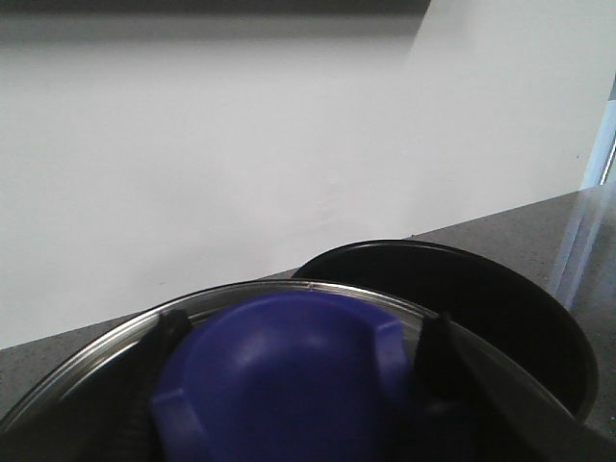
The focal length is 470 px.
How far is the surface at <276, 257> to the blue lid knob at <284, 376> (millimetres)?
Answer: 440 millimetres.
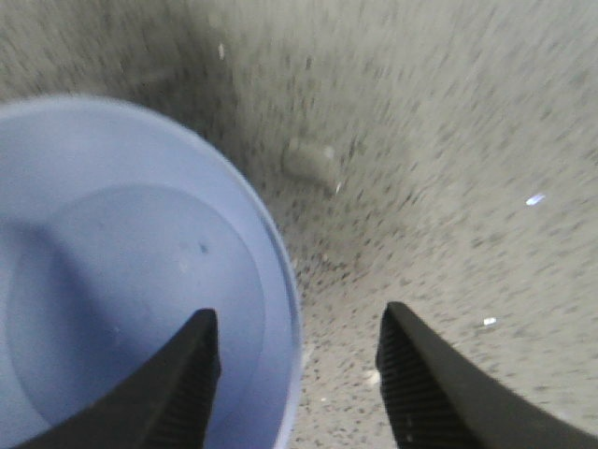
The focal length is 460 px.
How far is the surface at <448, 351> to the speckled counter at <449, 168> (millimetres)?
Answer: 128 millimetres.
